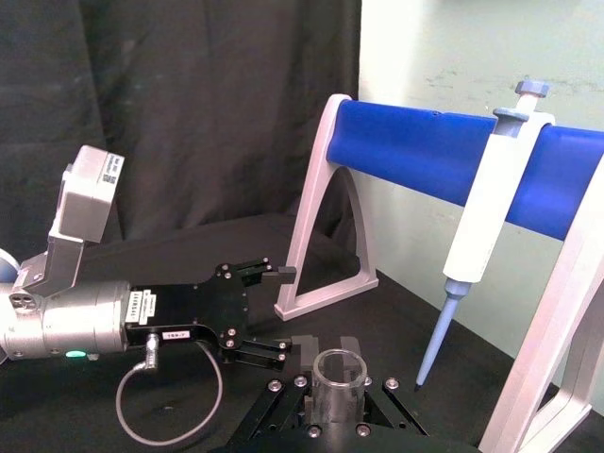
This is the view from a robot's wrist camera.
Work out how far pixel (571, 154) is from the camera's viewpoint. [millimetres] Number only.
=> 232
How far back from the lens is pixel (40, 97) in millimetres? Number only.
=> 555
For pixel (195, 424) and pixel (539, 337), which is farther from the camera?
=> pixel (195, 424)
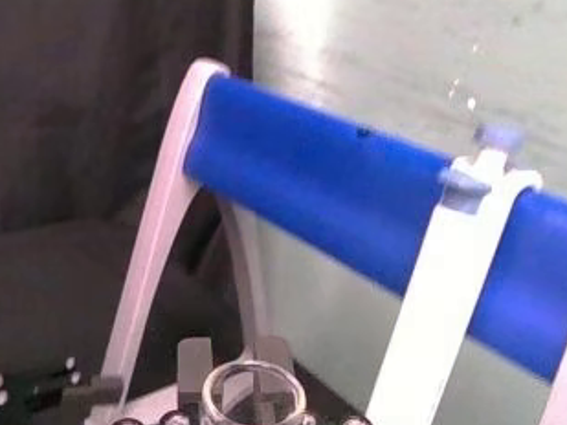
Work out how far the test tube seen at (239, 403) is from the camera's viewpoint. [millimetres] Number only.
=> 145
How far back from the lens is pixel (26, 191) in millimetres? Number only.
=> 793
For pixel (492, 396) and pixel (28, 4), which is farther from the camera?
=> pixel (492, 396)
